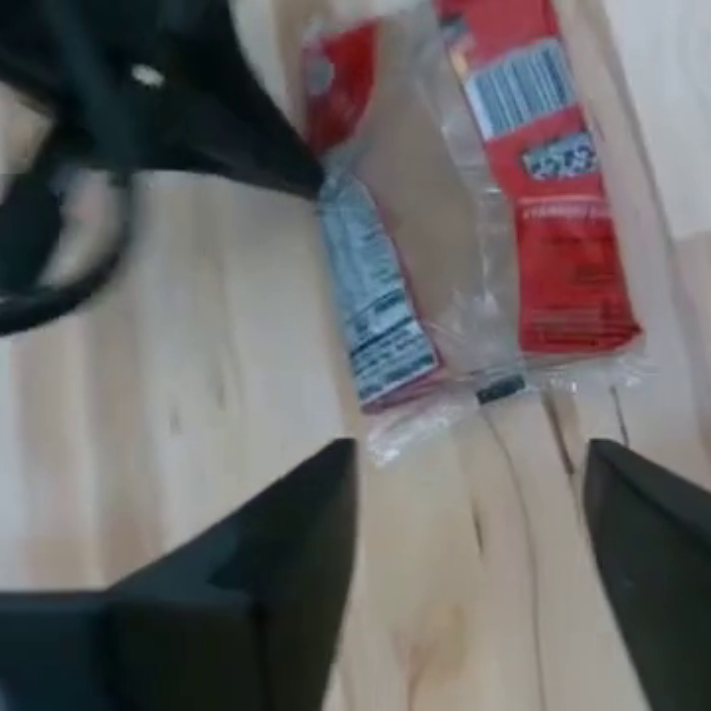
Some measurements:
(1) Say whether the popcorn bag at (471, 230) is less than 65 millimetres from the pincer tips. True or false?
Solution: False.
